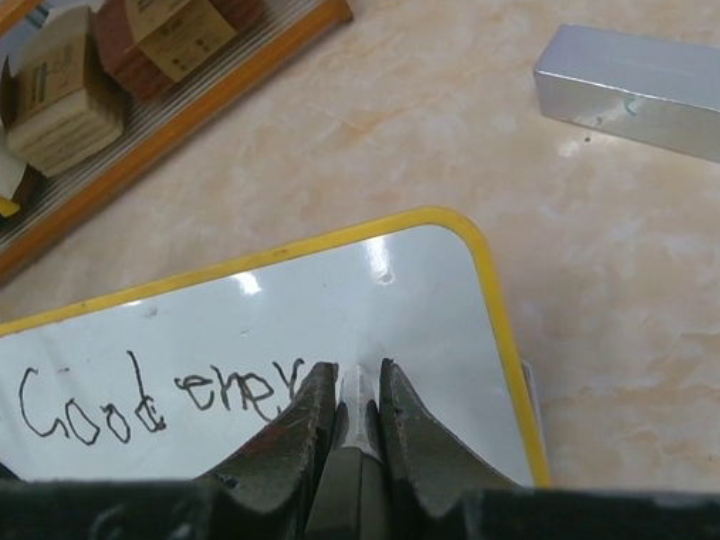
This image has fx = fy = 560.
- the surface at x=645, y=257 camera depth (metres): 0.307
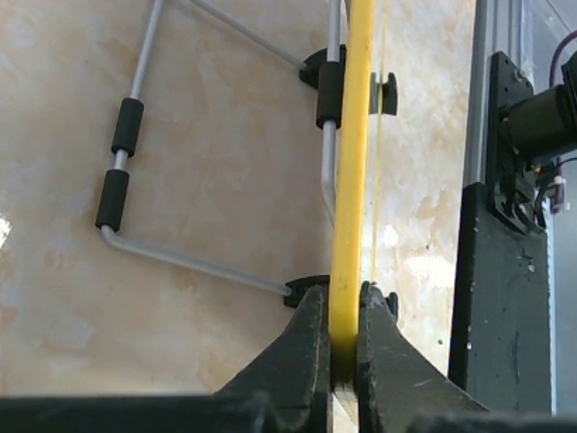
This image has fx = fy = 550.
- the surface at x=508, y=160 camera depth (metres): 0.494
